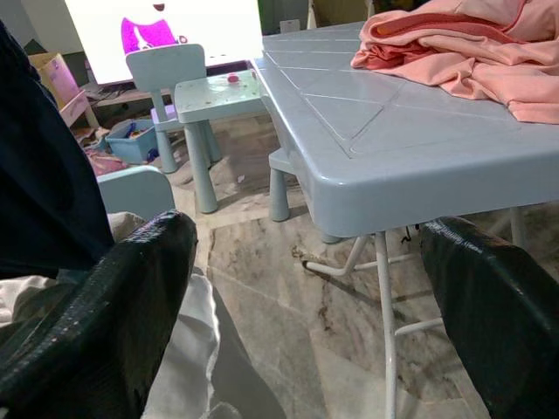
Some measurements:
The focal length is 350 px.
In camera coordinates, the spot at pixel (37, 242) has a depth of 18 cm.
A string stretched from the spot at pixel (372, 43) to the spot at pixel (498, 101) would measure 19 cm.
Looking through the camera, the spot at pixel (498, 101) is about 29 cm away.
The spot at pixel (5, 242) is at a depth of 17 cm.
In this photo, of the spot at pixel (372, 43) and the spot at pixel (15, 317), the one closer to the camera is the spot at pixel (15, 317).
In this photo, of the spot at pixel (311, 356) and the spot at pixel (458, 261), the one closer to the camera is the spot at pixel (458, 261).
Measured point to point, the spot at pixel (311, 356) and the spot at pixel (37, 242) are 86 cm apart.
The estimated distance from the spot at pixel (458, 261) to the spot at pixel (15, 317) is 33 cm.
